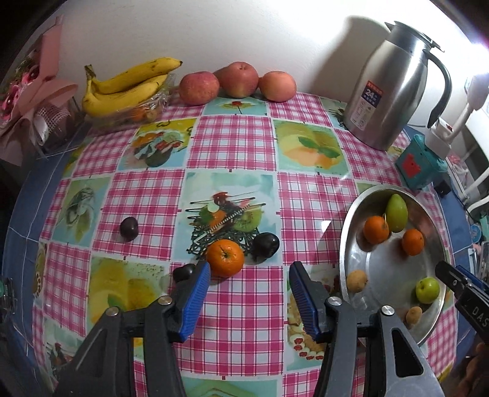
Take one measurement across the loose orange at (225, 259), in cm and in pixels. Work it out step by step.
Actual size ~ 3.6 cm
Opposite edges: (218, 240), (232, 276)
Size in the image = sqrt((232 - 218)**2 + (276 - 240)**2) = 39 px
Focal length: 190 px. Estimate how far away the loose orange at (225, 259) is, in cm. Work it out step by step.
Depth = focal length * actual size / size in the image = 190 * 3.6 / 39 = 17.5 cm
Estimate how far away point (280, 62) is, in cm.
29.8
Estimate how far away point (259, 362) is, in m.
0.149
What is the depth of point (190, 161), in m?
0.248
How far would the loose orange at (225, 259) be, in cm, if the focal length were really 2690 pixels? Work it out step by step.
Depth = focal length * actual size / size in the image = 2690 * 3.6 / 39 = 248.3 cm
